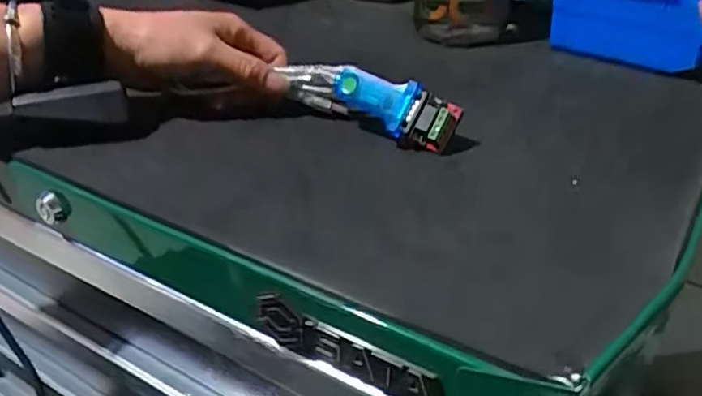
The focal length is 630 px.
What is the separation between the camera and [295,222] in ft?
1.17

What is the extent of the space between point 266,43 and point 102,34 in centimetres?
12.0

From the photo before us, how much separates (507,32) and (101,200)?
39.0cm

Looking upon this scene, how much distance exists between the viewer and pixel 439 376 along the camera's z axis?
0.26m

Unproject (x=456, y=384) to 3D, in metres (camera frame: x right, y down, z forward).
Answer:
(0.044, 0.077, 0.261)

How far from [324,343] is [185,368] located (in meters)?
0.21

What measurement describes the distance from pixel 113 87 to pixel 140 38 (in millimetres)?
41

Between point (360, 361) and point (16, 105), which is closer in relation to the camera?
point (360, 361)

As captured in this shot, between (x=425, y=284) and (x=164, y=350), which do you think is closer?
(x=425, y=284)

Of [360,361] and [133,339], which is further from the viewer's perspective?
[133,339]

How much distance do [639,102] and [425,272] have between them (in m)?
0.26

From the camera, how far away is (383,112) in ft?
1.36

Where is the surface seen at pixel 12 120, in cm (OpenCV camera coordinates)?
(-22.7, -5.2, 42.4)

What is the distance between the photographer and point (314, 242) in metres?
0.34

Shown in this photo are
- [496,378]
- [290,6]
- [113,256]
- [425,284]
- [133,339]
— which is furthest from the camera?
[290,6]

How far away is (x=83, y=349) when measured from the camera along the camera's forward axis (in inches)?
19.58

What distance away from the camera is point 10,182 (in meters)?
0.43

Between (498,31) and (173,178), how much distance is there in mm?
342

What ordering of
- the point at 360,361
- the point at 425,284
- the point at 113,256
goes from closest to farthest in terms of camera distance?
the point at 360,361 → the point at 425,284 → the point at 113,256

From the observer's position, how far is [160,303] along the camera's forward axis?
14.73 inches

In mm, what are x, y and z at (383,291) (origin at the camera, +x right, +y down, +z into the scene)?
(17, 48, 326)

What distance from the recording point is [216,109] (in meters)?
0.46

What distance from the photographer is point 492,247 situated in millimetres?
310
